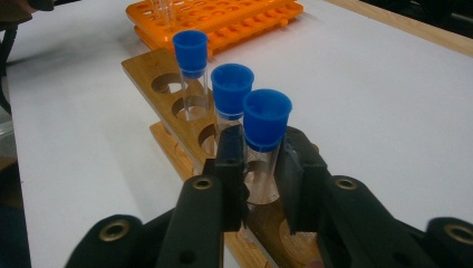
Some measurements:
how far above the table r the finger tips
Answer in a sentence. I'd estimate 92 mm.
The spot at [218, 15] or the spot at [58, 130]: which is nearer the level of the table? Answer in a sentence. The spot at [58, 130] is lower.
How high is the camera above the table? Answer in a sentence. It's 182 mm up.
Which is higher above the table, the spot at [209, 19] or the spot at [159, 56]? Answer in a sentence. The spot at [159, 56] is higher.
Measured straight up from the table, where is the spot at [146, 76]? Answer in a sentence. Its height is 86 mm.
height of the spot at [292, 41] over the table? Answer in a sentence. It's 0 mm up.
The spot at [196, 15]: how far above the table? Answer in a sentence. Its height is 46 mm.
